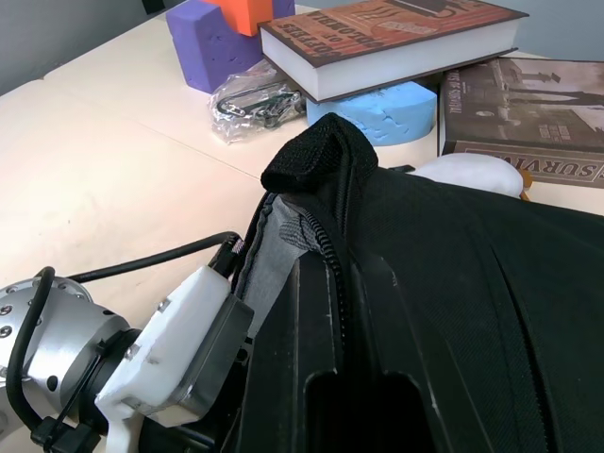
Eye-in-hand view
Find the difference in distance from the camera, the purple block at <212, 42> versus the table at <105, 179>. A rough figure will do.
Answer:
Estimated 6 centimeters.
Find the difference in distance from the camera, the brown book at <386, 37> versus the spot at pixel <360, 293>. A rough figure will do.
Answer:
Estimated 34 centimeters.
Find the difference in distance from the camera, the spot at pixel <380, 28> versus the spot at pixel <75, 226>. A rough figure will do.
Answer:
Estimated 7 centimeters.
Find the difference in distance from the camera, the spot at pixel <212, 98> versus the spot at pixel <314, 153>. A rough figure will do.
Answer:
Estimated 36 centimeters.
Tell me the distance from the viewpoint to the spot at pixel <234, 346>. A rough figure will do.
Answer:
It's about 12 centimeters away.
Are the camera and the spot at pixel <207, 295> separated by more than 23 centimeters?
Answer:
No
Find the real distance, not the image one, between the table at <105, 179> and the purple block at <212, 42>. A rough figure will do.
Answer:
~21 centimeters
